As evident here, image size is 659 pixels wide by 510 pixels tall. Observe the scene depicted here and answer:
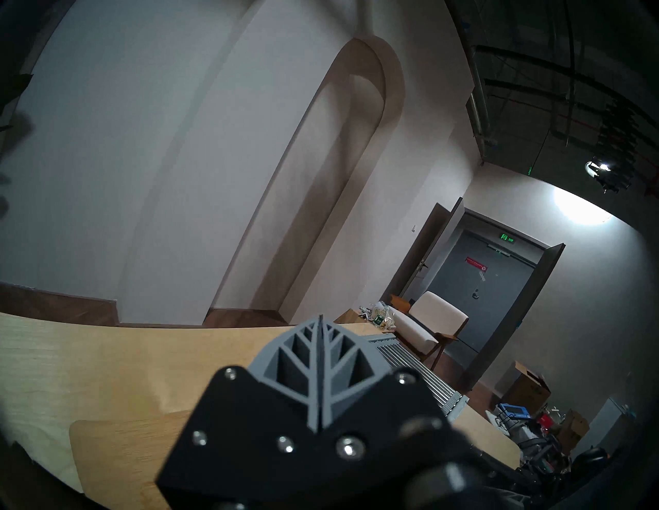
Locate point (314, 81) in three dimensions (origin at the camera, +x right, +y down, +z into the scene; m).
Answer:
(-0.051, -0.944, 1.293)

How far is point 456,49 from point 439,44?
339mm

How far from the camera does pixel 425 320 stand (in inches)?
112.42

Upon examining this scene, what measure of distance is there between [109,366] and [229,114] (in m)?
1.179

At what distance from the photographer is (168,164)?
1.102 meters

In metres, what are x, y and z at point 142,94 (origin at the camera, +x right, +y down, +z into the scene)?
(-0.821, -0.724, 0.966)

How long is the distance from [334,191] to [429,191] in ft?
5.802

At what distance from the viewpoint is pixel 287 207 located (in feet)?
6.009

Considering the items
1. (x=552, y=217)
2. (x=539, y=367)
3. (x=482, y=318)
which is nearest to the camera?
(x=539, y=367)

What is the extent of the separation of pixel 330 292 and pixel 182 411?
214.5cm

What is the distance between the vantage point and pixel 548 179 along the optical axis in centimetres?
383.7

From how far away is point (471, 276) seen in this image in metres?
5.415

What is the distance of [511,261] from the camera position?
4.933m

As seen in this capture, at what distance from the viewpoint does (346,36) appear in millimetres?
1264

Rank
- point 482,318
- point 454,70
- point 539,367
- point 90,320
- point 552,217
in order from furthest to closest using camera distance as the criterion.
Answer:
point 482,318
point 552,217
point 539,367
point 454,70
point 90,320

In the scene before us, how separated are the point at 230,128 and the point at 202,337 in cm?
108.0

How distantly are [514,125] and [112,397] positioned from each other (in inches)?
221.68

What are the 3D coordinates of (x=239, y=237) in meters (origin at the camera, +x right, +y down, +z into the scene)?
(-0.500, -0.093, 1.473)

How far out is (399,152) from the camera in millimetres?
2072

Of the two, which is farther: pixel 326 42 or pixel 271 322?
pixel 271 322

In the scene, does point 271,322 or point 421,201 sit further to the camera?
point 421,201

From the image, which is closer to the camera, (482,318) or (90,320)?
(90,320)

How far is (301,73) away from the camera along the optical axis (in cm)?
122.5
